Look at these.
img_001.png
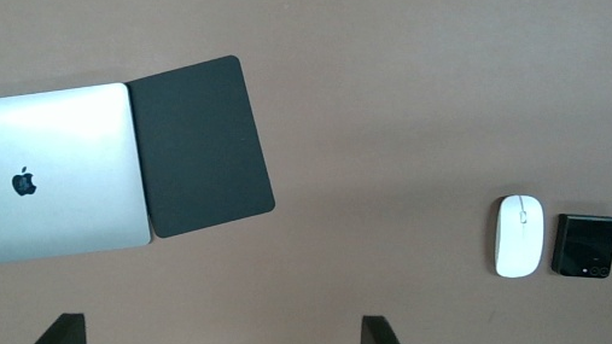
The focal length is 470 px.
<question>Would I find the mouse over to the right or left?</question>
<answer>right</answer>
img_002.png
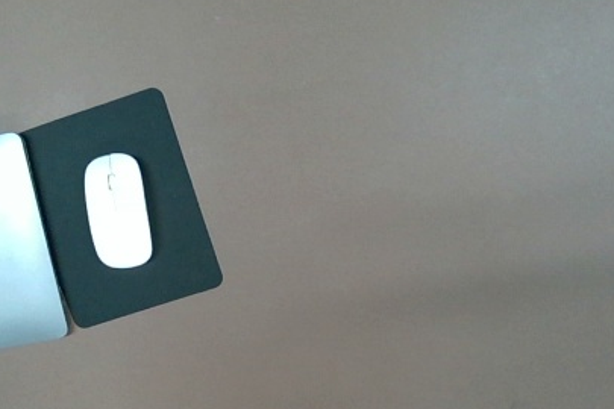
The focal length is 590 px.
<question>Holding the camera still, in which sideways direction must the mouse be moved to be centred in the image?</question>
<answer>right</answer>
